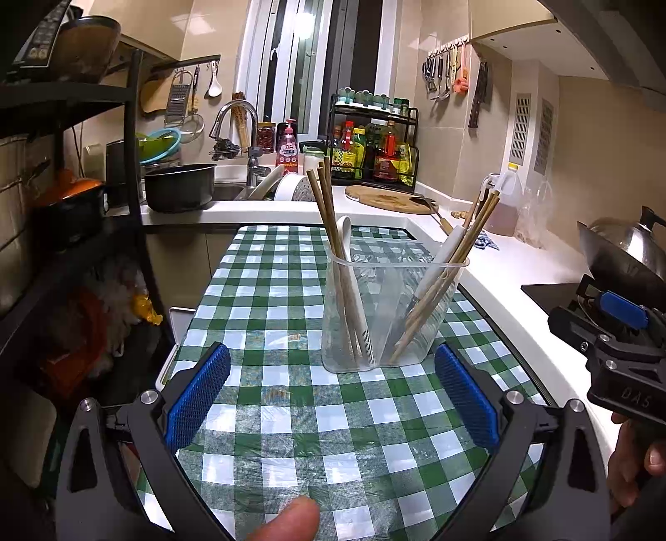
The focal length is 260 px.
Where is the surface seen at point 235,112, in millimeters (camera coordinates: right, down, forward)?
(-469, -753, 992)

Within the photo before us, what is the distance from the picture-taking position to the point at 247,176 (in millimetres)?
1005

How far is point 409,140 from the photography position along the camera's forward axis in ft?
3.593

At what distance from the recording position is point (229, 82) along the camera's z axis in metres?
0.893

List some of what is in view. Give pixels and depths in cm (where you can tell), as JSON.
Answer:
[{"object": "white spoon", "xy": [348, 232], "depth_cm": 24.9}, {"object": "green checked tablecloth", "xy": [271, 291], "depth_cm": 42.9}, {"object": "sink", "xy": [225, 191], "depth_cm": 88.6}, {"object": "black shelf rack", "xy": [134, 152], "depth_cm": 48.5}, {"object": "clear plastic utensil holder", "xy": [391, 316]}]

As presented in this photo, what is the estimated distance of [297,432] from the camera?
0.216m

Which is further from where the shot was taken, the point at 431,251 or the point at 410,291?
the point at 431,251

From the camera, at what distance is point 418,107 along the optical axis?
3.278ft

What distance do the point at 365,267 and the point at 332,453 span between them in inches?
7.14

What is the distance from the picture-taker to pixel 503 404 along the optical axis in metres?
0.064

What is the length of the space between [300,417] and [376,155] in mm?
1092

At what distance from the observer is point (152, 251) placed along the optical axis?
0.665m

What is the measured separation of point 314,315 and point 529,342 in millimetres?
337

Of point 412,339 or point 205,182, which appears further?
point 205,182

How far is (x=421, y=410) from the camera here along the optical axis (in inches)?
9.78

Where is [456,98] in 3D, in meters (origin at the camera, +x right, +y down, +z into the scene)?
(0.458, -0.643, 0.717)

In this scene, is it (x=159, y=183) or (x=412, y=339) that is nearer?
(x=412, y=339)

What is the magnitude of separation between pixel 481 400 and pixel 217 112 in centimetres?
133.2
